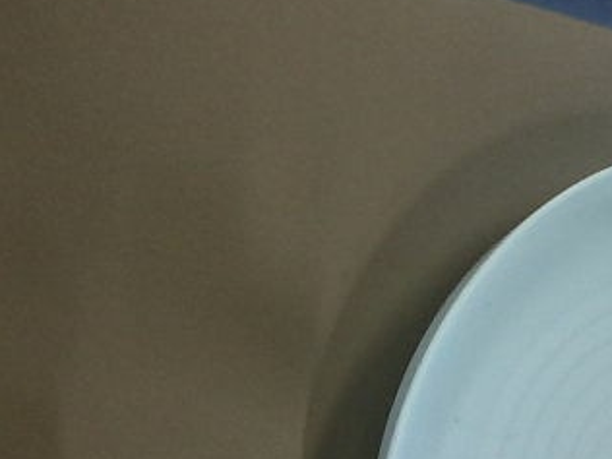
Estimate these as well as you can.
Input: Hey, which is nearer the camera, the spot at pixel (x=47, y=78) or the spot at pixel (x=599, y=103)?
Output: The spot at pixel (x=47, y=78).
Input: Estimate how far from the lens the spot at pixel (x=341, y=293) is. (Unit: inches)
Output: 8.4 in.
Input: Given 14 in, is the spot at pixel (x=568, y=314) nearer the camera than that? True or false?
Output: True.
Input: How much distance separates the camera from the spot at pixel (x=57, y=14) in inches?
Output: 7.4 in.
Input: Checking: how far is the spot at pixel (x=134, y=258) from my camera right now in inches?
Output: 7.7 in.
Input: So how far away from us is the spot at pixel (x=549, y=88) in this picture in inches?
Output: 9.1 in.
Input: How far would I have to move to get from the spot at pixel (x=57, y=14) to the spot at pixel (x=599, y=103) in a straight line in inches?
Output: 5.4 in.
